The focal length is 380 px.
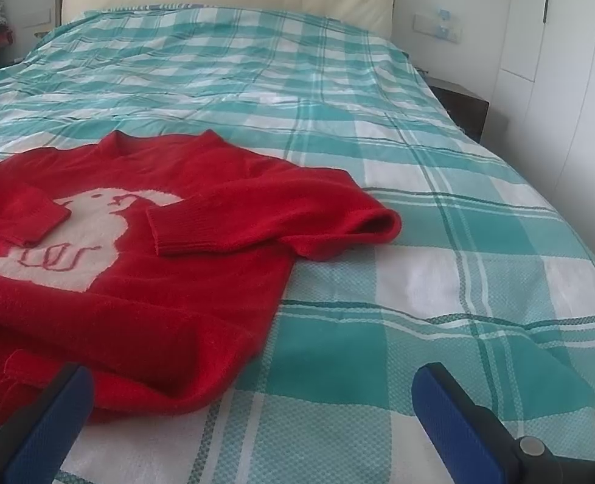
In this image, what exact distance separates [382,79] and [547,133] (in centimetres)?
80.6

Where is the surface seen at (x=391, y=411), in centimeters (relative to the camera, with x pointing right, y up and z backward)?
(5.6, -9.5, -19.3)

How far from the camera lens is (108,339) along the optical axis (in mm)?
172

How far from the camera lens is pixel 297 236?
0.988 feet

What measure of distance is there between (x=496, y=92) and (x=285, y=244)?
195.1 cm

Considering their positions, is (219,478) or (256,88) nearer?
(219,478)

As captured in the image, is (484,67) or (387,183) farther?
(484,67)

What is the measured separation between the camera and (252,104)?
27.07 inches

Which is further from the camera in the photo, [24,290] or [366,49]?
[366,49]

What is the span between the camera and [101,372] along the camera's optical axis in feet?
0.562

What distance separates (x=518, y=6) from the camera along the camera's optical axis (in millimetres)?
1385

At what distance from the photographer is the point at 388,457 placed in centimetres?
16.9

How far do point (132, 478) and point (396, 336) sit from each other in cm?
18.6

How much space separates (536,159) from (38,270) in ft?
5.577

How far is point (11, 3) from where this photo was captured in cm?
145.4

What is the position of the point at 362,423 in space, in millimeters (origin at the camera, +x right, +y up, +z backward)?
(37, -97, -185)

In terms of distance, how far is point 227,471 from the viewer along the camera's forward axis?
0.505 ft

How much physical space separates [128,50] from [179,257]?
1303 mm

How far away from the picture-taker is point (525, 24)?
135.1 centimetres

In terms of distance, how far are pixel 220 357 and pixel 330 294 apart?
0.126 metres

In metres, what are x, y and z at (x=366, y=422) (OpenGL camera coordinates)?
(0.040, -0.097, -0.185)

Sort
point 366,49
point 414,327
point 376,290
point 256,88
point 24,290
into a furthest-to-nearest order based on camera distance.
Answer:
point 366,49 > point 256,88 > point 376,290 > point 414,327 > point 24,290

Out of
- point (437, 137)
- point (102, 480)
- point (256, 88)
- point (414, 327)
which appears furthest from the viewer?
point (256, 88)
